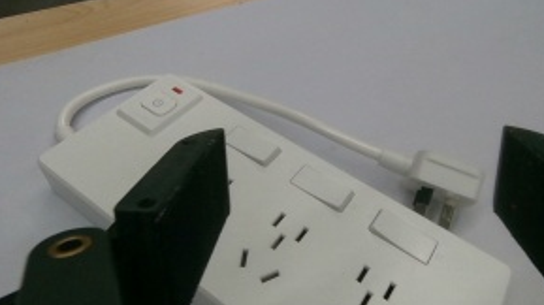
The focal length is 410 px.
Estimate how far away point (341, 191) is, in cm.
19.6
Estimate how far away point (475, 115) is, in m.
0.28
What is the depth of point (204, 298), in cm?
16.4
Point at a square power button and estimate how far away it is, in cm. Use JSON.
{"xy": [160, 104], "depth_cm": 22.3}
